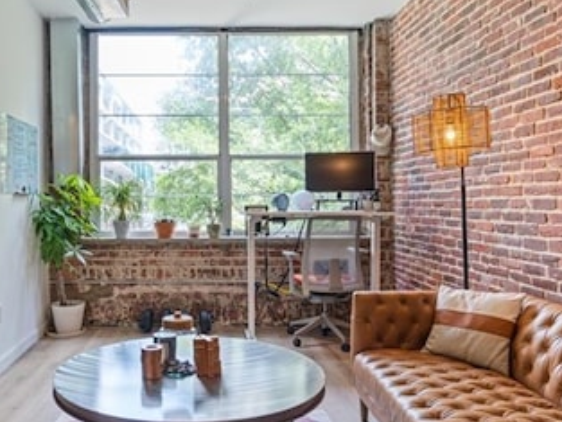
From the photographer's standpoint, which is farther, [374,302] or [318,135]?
[318,135]

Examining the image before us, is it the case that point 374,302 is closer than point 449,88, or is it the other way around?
point 374,302

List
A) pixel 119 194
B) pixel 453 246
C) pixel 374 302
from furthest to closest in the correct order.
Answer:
pixel 119 194, pixel 453 246, pixel 374 302

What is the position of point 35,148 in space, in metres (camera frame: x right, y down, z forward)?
(-2.15, -0.55, 4.40)

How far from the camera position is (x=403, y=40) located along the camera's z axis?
4.99 m

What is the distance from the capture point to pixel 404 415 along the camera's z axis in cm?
218

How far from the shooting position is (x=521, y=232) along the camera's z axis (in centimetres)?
312

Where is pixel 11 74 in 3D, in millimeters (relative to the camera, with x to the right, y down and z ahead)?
(-2066, -1047, 3826)

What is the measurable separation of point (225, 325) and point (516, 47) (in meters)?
3.29

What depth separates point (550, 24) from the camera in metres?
2.85

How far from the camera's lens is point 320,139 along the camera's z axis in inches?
217

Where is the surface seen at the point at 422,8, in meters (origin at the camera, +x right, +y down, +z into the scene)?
(1.10, -1.64, 4.52)

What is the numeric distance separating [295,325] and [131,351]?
2.71 metres

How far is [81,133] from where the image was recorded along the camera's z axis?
16.5 ft

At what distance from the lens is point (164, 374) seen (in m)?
2.00

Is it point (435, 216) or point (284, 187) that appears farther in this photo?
point (284, 187)

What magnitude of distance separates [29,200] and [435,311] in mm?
3229

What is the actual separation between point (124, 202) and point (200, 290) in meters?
1.11

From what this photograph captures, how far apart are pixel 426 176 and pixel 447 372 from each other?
2263 millimetres

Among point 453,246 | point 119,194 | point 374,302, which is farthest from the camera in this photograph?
point 119,194

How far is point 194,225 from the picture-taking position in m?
5.10

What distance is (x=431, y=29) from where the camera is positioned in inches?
171

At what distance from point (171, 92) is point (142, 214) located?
126 centimetres
